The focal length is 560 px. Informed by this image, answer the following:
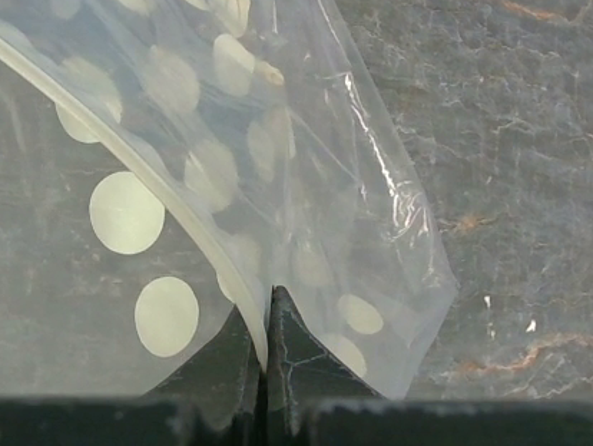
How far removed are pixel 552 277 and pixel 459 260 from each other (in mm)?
91

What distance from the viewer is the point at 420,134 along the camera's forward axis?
14.91 inches

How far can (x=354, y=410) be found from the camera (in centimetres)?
3.4

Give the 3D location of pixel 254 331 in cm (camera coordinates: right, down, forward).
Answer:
(-0.8, 2.1, 10.9)

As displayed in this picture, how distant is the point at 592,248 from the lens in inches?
17.64

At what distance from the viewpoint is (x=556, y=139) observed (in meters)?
0.436

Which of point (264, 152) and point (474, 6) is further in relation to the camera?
point (474, 6)

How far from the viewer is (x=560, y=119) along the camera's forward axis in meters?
0.439

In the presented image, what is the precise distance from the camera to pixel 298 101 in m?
0.336

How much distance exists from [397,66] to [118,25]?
181mm

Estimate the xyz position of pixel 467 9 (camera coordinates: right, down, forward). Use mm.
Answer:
(121, -152, 402)

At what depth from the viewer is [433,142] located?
0.383 m

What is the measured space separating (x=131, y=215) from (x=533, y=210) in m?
0.293

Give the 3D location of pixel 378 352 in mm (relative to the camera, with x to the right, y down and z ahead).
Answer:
(51, 81, 353)

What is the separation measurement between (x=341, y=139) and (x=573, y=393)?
10.70 inches

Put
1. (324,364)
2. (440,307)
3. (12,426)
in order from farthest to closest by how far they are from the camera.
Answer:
(440,307), (324,364), (12,426)

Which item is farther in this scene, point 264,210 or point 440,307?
point 440,307

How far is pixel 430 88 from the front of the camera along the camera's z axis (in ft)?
1.262

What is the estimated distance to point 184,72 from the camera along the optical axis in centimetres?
30.3

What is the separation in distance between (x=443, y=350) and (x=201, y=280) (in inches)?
6.93

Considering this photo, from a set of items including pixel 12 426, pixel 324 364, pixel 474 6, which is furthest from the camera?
pixel 474 6

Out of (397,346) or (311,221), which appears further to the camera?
(397,346)

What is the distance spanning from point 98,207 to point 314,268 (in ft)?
0.419
